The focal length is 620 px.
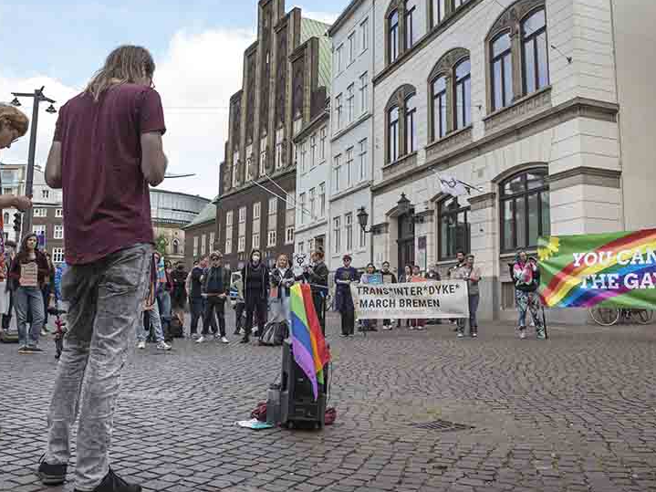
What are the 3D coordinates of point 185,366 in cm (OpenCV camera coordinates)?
(-194, 164, 840)

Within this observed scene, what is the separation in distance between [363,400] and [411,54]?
24007mm

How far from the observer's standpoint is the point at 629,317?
672 inches

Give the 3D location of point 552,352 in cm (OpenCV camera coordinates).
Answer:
(366, 175, 1037)

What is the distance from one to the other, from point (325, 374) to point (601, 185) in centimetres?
1532

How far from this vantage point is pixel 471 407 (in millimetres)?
5622

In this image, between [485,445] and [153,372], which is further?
[153,372]

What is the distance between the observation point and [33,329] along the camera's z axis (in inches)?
394

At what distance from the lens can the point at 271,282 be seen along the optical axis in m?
14.1

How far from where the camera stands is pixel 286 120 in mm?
48757

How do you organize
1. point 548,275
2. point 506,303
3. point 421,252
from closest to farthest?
point 548,275 → point 506,303 → point 421,252

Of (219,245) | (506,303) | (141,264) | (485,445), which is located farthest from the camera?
(219,245)

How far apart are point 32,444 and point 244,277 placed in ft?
32.4

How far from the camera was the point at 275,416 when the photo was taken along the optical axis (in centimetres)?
473

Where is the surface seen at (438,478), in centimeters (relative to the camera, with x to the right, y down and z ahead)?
(60, 127, 343)

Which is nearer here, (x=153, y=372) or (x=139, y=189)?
(x=139, y=189)

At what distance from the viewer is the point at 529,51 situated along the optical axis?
20.3m

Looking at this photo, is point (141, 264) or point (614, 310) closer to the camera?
point (141, 264)

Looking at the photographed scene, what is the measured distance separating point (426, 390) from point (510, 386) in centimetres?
96

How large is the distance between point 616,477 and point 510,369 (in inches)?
193

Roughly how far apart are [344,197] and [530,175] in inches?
620

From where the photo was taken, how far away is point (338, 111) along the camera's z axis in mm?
36953

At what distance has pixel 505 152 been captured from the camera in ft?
67.6
